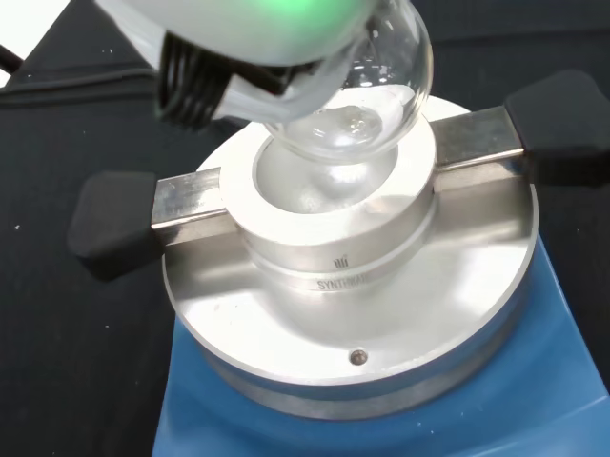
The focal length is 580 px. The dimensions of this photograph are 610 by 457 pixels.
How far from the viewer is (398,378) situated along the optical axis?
185mm

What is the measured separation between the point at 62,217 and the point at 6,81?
227mm

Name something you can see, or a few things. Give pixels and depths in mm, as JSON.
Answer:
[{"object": "round-bottom flask", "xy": [358, 90], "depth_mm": 160}]

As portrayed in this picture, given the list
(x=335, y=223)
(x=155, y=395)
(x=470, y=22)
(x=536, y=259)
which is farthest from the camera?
(x=470, y=22)

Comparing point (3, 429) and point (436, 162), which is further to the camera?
point (3, 429)

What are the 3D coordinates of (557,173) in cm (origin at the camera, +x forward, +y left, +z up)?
(19.4, -8.2, 1.8)

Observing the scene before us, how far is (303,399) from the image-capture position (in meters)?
0.201

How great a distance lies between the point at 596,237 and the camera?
0.304 metres

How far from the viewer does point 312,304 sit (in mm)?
203

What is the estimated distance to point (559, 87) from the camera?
20.6cm

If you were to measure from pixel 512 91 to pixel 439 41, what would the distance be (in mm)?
78

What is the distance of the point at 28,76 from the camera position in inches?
20.37

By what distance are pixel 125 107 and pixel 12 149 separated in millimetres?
91

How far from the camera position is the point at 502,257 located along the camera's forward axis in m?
0.199

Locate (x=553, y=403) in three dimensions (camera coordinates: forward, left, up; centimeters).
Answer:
(19.5, -8.1, -5.8)

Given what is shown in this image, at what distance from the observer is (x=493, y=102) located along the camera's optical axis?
38.0cm

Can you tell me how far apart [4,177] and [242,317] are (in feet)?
1.025

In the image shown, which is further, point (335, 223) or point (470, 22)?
point (470, 22)
